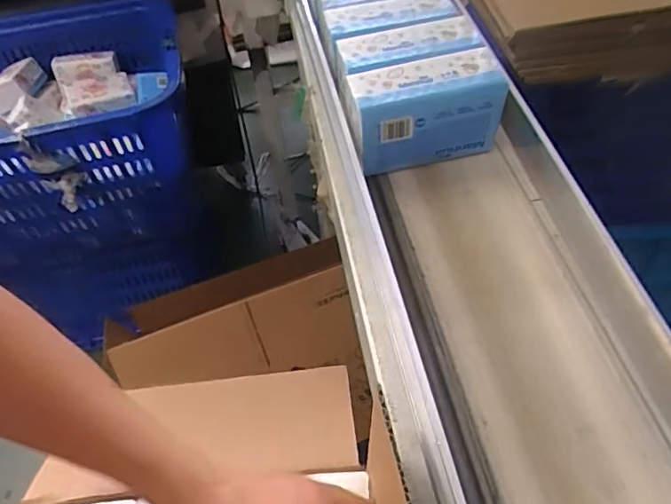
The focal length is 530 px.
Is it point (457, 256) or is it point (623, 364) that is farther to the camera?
point (457, 256)

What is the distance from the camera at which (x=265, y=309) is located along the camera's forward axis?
3.399 ft

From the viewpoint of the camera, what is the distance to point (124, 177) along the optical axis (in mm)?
1030

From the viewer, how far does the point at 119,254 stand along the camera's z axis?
1.258 m

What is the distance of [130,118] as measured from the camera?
921mm

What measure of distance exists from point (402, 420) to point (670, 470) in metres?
0.178

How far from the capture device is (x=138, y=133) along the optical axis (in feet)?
3.113

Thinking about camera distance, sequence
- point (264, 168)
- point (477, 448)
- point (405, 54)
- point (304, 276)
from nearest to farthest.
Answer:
point (477, 448)
point (405, 54)
point (304, 276)
point (264, 168)

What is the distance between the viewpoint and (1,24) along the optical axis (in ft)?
3.896

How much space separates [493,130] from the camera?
1.684ft

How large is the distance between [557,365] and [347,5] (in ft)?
1.381

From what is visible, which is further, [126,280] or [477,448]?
[126,280]

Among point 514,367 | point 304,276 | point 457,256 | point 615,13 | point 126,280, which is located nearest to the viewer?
point 514,367

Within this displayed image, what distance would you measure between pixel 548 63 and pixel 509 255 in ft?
0.963

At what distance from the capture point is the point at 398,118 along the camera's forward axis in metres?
0.472

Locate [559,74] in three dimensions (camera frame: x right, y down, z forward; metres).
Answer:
(0.268, -0.212, 0.634)

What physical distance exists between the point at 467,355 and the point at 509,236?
0.399ft

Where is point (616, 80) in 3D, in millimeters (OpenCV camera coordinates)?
(348, -213, 657)

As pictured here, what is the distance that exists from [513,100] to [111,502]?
0.472 m

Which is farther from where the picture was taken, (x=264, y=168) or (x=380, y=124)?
(x=264, y=168)

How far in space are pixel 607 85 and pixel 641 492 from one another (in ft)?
1.672

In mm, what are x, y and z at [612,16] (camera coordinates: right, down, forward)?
(308, -262, 588)

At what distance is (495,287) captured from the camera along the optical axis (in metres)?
0.439
